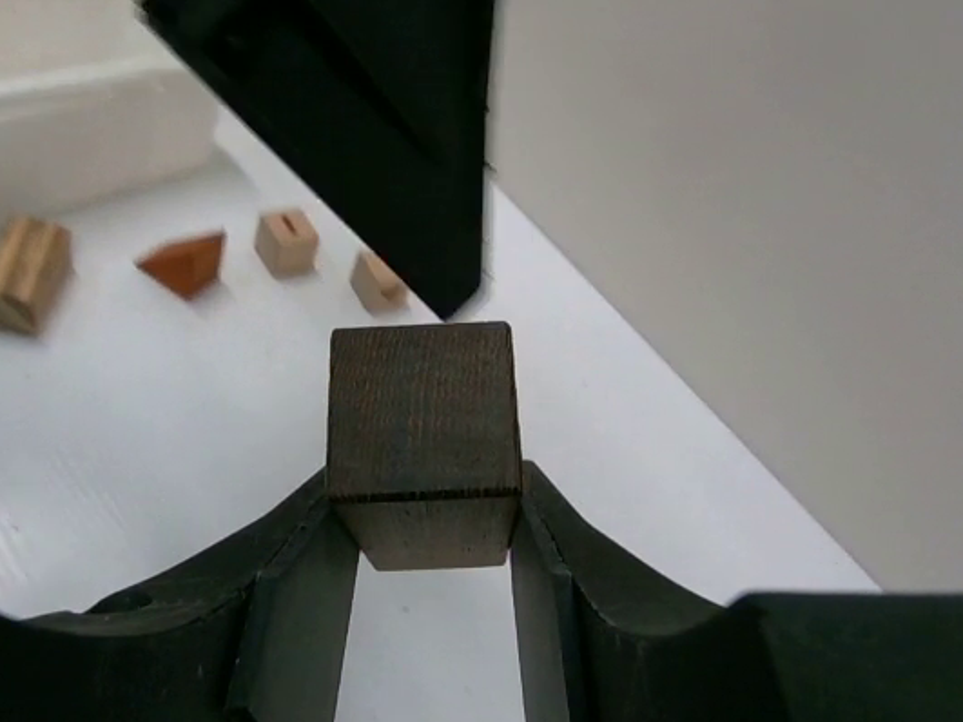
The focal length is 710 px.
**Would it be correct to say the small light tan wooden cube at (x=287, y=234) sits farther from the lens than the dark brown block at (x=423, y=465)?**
yes

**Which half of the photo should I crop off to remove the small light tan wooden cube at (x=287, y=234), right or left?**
left

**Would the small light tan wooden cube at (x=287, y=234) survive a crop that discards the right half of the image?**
yes

